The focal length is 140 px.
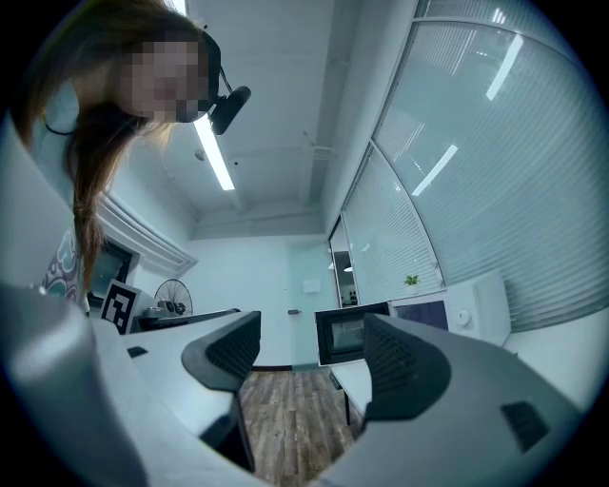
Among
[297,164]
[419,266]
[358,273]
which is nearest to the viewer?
[419,266]

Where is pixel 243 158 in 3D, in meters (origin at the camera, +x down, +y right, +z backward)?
(-1.457, -1.086, -2.117)

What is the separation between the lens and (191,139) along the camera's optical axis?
1.559 metres

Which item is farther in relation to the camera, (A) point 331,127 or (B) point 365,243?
(A) point 331,127

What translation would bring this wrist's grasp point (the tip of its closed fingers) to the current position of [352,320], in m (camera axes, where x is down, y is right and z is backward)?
(0.286, 0.209, -0.470)

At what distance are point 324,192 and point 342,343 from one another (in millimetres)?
2695

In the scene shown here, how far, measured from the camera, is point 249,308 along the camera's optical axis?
7.508 feet

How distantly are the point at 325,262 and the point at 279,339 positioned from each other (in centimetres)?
159.1

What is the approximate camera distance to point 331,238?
110.01 inches

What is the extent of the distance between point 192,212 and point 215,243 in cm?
101.7

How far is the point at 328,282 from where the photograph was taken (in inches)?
99.35

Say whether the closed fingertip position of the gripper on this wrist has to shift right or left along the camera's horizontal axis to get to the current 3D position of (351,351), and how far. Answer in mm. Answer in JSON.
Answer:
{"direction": "right", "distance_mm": 198}

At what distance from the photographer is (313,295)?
2.417m

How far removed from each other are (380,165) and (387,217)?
448mm

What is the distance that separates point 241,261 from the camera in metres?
2.634

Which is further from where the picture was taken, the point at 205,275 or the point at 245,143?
the point at 205,275

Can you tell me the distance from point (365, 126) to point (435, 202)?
41.63 inches

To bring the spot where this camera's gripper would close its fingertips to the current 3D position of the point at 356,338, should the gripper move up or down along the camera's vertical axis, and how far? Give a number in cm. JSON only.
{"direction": "down", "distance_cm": 36.4}

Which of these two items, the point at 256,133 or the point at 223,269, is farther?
the point at 223,269

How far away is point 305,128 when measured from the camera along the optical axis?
1.775 m

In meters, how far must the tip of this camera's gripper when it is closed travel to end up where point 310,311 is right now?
2.457

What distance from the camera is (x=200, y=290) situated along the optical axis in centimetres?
235.1

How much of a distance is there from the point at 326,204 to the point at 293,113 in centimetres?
164.0

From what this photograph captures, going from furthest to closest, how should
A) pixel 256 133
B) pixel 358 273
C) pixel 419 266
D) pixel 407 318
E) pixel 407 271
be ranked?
1. pixel 256 133
2. pixel 358 273
3. pixel 407 271
4. pixel 419 266
5. pixel 407 318

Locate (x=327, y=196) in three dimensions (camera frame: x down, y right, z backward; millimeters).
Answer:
(-888, 393, -2596)

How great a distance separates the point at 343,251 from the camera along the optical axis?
279.0 centimetres

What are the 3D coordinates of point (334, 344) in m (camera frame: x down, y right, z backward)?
(0.435, 0.118, -0.536)
